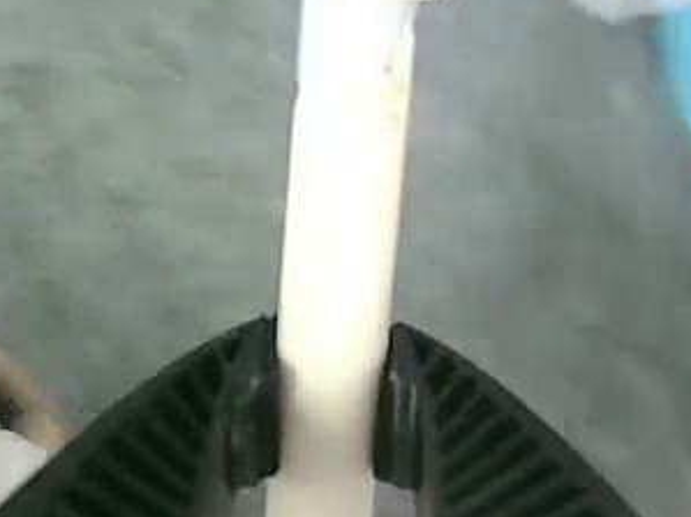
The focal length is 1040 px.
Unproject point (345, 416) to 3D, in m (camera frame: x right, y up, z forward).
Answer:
(0.000, -0.019, 0.127)

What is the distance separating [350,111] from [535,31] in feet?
0.399

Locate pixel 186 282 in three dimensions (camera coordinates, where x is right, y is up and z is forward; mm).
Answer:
(-35, -5, 232)

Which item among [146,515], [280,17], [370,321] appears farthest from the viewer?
[280,17]

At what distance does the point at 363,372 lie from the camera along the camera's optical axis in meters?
0.126

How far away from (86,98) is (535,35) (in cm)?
9.7

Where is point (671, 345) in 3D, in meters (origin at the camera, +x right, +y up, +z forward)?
(0.078, -0.021, 0.249)

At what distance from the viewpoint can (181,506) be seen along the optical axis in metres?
0.100

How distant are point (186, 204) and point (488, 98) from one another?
7.0cm

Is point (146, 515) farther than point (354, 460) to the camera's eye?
No

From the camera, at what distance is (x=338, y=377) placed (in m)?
0.125

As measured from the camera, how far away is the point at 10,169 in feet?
0.724

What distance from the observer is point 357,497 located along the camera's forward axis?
0.132m

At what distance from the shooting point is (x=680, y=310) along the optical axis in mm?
247

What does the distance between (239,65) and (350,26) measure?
111 mm

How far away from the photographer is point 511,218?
23.6 centimetres

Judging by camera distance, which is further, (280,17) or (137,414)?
(280,17)

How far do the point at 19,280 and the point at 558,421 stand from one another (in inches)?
5.02

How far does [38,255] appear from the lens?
0.226m

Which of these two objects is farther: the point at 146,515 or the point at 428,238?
the point at 428,238

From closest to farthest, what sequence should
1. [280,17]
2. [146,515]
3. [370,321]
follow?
1. [146,515]
2. [370,321]
3. [280,17]

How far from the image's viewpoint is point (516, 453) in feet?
0.351

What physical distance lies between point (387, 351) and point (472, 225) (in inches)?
4.34
